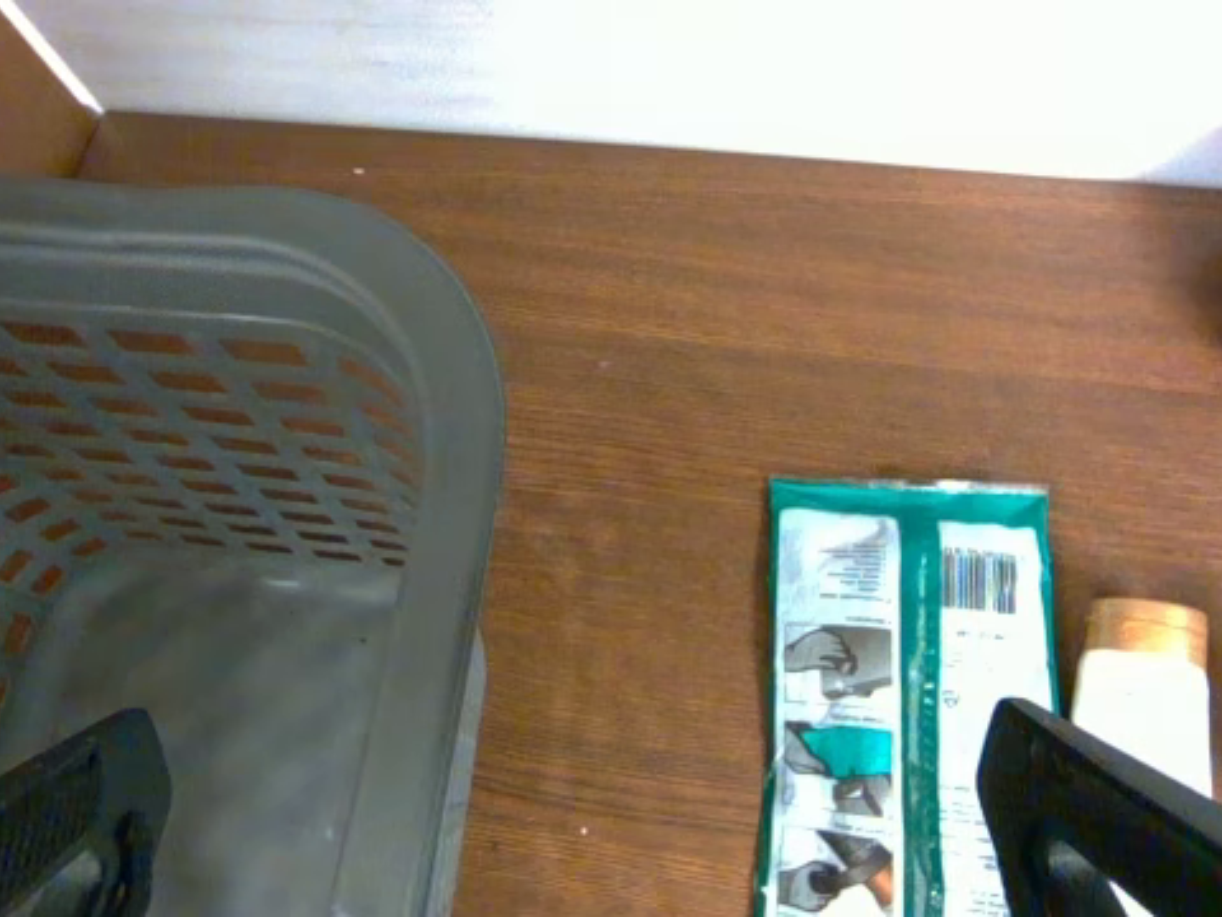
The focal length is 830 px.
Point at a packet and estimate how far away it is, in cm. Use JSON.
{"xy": [912, 561], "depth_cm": 42.4}
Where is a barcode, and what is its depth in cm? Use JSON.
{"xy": [978, 571], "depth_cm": 41.8}
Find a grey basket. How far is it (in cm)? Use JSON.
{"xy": [131, 441], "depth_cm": 31.2}
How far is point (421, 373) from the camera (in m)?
0.18
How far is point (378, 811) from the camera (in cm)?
14.2
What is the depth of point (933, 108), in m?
0.50
